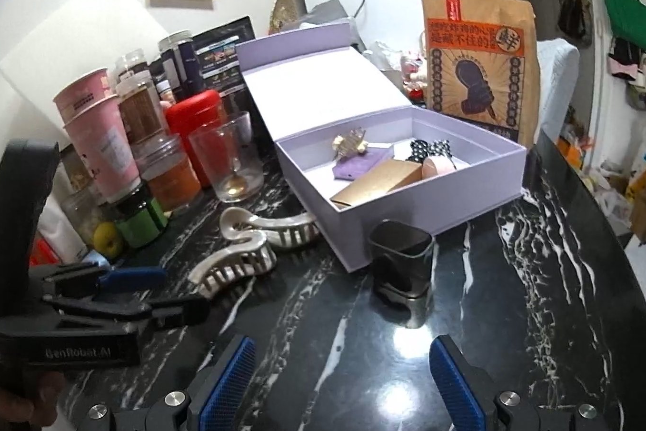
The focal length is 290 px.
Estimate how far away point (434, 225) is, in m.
0.253
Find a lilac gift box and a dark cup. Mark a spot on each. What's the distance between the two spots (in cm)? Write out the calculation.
Lilac gift box: pixel (313, 89), depth ≈ 41.0 cm
Dark cup: pixel (400, 248), depth ≈ 20.3 cm
Gap in the image plane ≈ 27.6 cm
Depth gap = 41.0 - 20.3 = 20.7 cm
Straight-line distance = √(gap in the image plane² + depth gap²) = √(27.6² + 20.7²) = 34.5 cm
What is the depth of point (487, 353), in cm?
16.8
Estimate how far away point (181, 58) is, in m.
0.319
